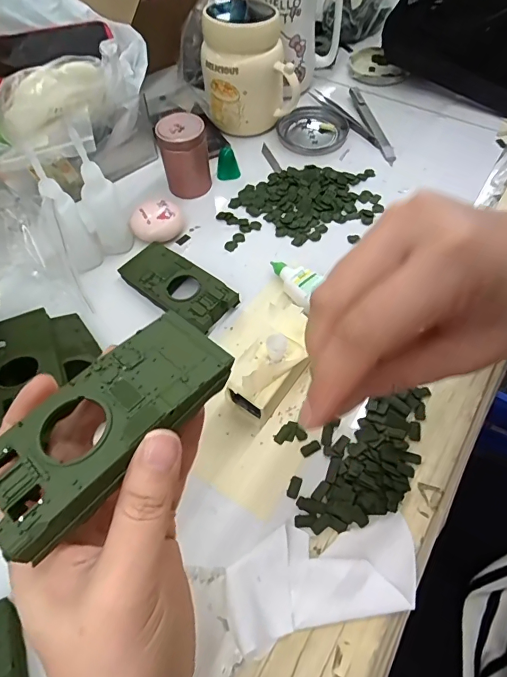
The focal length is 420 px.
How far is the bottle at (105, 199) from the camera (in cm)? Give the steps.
Opposite edges: (68, 127), (124, 253)
True span parallel to the image plane ≈ 11.6 cm
Span in the image = √((124 - 68)² + (253 - 127)²) = 138 px
Distance = focal length × true span / span in the image = 420 × 11.6 / 138 = 35.3 cm
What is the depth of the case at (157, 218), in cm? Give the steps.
Opposite edges: (129, 221), (184, 221)
True span parallel to the image plane ≈ 5.2 cm
Span in the image = 184 - 129 = 55 px
Distance = focal length × true span / span in the image = 420 × 5.2 / 55 = 39.7 cm
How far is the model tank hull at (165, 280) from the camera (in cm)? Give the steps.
Opposite edges: (131, 258), (223, 315)
True span parallel to the image plane ≈ 9.2 cm
Span in the image = √((223 - 131)² + (315 - 258)²) = 108 px
Distance = focal length × true span / span in the image = 420 × 9.2 / 108 = 35.8 cm
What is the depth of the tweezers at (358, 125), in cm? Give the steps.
Opposite edges: (314, 88), (395, 160)
True span parallel to the image plane ≈ 12.5 cm
Span in the image = √((395 - 314)² + (160 - 88)²) = 108 px
Distance = focal length × true span / span in the image = 420 × 12.5 / 108 = 48.6 cm
